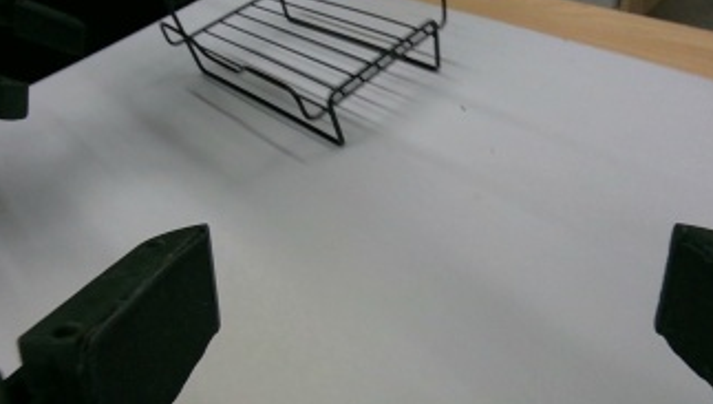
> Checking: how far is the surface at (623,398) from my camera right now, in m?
0.188 m.
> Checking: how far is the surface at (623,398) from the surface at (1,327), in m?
0.331 m.
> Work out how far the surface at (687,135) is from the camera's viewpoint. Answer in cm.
27.9 cm.
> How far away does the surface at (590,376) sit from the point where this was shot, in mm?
198 mm.
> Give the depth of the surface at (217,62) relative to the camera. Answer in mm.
458 mm.
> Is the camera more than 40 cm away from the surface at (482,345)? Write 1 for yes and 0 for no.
0
